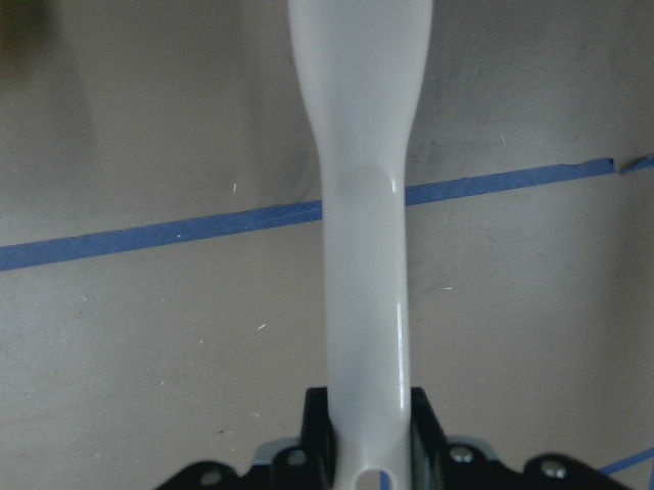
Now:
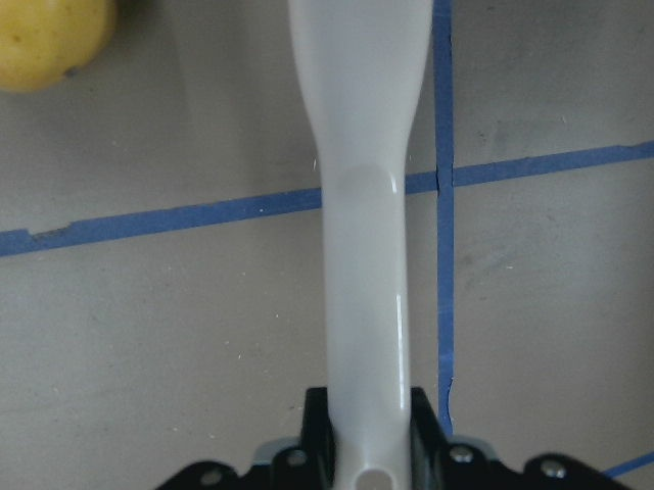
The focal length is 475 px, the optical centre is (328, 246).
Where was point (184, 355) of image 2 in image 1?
[102, 382]
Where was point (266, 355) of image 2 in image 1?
[190, 380]
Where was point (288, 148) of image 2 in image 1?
[205, 172]
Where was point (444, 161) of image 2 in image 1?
hidden
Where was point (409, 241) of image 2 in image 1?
hidden
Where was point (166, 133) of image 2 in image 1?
[70, 159]
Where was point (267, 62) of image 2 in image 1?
[178, 85]
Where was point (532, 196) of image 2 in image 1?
[471, 217]
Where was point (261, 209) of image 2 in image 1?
[178, 235]
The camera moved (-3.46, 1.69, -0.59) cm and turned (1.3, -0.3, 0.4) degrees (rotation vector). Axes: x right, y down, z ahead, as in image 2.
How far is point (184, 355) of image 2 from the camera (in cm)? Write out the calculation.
In image 1: (102, 382)
Lens distortion: small
Without the rotation = (102, 382) rotated by (-1.3, 0.3, -0.4) degrees = (105, 395)
Disparity in x = 105 - 184 = -79 px
Pixels from centre = 105 - 328 = -223 px
Depth = (focal length * move right - pixels from centre * move ahead) / disparity = (475 * (-3.46) - (-223) * (-0.59)) / (-79) = (-1643.5 - 131.57) / (-79) = -1775.07 / (-79) = 22.5 cm
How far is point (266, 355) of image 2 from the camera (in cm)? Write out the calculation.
In image 1: (190, 380)
Lens distortion: small
Without the rotation = (190, 380) rotated by (-1.3, 0.3, -0.4) degrees = (193, 392)
Disparity in x = 193 - 266 = -73 px
Pixels from centre = 193 - 328 = -135 px
Depth = (focal length * move right - pixels from centre * move ahead) / disparity = (475 * (-3.46) - (-135) * (-0.59)) / (-73) = (-1643.5 - 79.65) / (-73) = -1723.15 / (-73) = 23.6 cm
